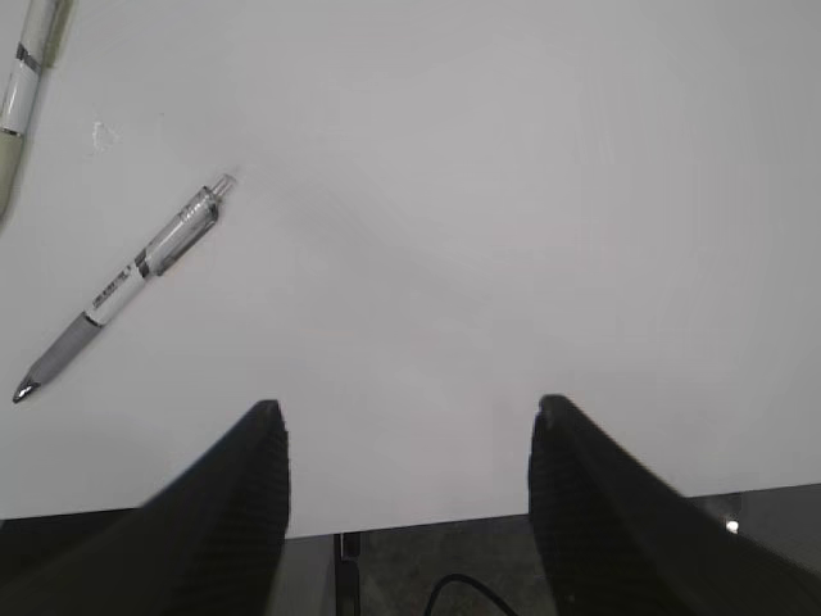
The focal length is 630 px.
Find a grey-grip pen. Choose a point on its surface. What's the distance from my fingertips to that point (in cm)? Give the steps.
Where the fingertips would meet: pixel (406, 415), depth ~ 12.1 cm
Grey-grip pen: pixel (118, 294), depth ~ 30.7 cm
Ahead = object depth - fingertip depth = 30.7 - 12.1 = 18.6 cm
Right of the fingertips ~ -14.2 cm
Down from the fingertips ~ -2.0 cm
Total distance = sqrt(ahead**2 + right**2 + down**2) = sqrt(18.6**2 + (-14.2)**2 + (-2.0)**2) = 23.5 cm
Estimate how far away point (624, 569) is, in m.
0.076
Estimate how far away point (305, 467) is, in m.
0.333
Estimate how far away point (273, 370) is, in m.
0.327
